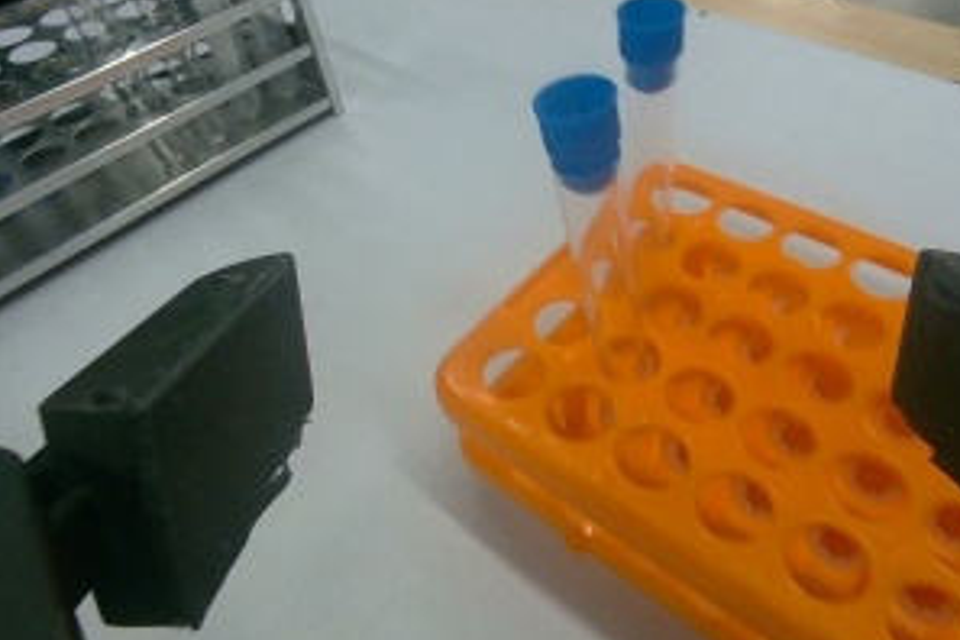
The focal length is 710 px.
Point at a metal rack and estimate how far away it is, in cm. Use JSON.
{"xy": [17, 160], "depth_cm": 28.7}
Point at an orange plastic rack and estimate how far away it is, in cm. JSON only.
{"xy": [735, 473], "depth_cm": 16.8}
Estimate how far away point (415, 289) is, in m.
0.285
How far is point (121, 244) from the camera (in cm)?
31.7
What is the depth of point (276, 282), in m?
0.085
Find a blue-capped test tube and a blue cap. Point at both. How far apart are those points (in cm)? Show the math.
Blue-capped test tube: at (573, 105), depth: about 13.7 cm
Blue cap: at (651, 14), depth: about 16.5 cm
Gap across the image: about 3.5 cm
Depth gap = 16.5 - 13.7 = 2.8 cm
Straight-line distance = sqrt(gap across the image^2 + depth gap^2) = sqrt(3.5^2 + 2.8^2) = 4.5 cm
